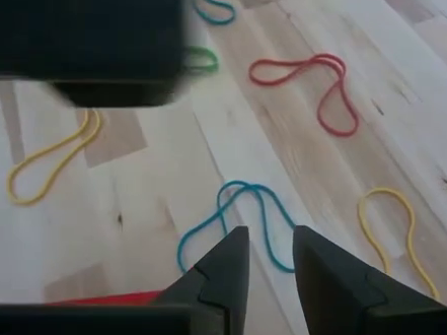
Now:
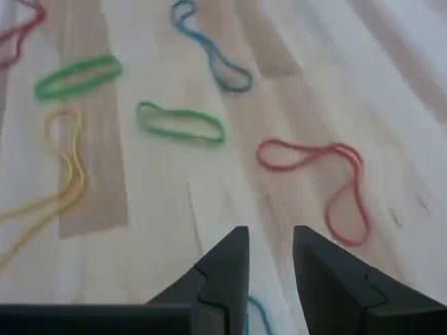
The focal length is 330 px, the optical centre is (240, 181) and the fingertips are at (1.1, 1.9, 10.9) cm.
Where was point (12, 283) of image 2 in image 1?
[56, 207]
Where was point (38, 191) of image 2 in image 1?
[61, 131]
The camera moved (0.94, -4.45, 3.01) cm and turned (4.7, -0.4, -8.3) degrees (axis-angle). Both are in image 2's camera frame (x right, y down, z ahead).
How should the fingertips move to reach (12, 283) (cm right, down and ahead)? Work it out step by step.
Same point in image 1: (56, 207)
Lens distortion: small
Corrected for the turn = (56, 207) rotated by (-4.7, 0.4, 8.3) degrees = (54, 207)
Parallax in y = 207 − 283 = -76 px
Pixels from centre = 207 − 181 = 26 px
Depth = (focal length × move down − pixels from centre × move ahead) ÷ parallax = (330 × (-4.45) − 26 × 3.01) ÷ (-76) = (-1468.5 − 78.26) ÷ (-76) = -1546.76 ÷ (-76) = 20.4 cm
Right of the camera = (x − centre x) × depth ÷ focal length = (12 − 240) × 20.4 ÷ 330 = -14.1 cm
Down from the camera = (y − centre y) × depth ÷ focal length = (283 − 181) × 20.4 ÷ 330 = 6.3 cm
Offset = (right, down, depth) − fingertips = (-14.1, 6.3, 20.4) − (1.1, 1.9, 10.9) = (-15.2, 4.4, 9.5) cm
Would closing now pinch that exact spot? no
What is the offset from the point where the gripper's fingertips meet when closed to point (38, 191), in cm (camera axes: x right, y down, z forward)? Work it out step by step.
Same point in image 1: (61, 131)
Lens distortion: small
Corrected for the turn = (61, 131) rotated by (-4.7, 0.4, 8.3) degrees = (73, 134)
Parallax in y = 134 − 191 = -57 px
Pixels from centre = 134 − 181 = -47 px
Depth = (focal length × move down − pixels from centre × move ahead) ÷ parallax = (330 × (-4.45) − (-47) × 3.01) ÷ (-57) = (-1468.5 − (-141.47)) ÷ (-57) = -1327.03 ÷ (-57) = 23.3 cm
Right of the camera = (x − centre x) × depth ÷ focal length = (38 − 240) × 23.3 ÷ 330 = -14.3 cm
Down from the camera = (y − centre y) × depth ÷ focal length = (191 − 181) × 23.3 ÷ 330 = 0.7 cm
Offset = (right, down, depth) − fingertips = (-14.3, 0.7, 23.3) − (1.1, 1.9, 10.9) = (-15.4, -1.2, 12.4) cm
Would closing now pinch that exact spot? no
